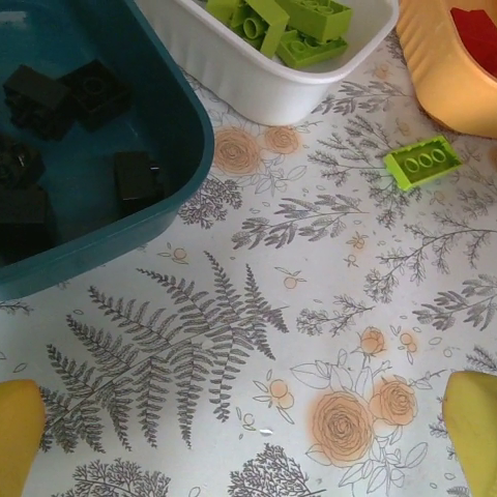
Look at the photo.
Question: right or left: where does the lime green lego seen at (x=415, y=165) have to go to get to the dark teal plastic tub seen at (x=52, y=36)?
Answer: left

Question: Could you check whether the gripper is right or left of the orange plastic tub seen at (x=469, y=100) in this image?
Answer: left

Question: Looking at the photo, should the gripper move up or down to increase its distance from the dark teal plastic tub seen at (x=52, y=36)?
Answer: down

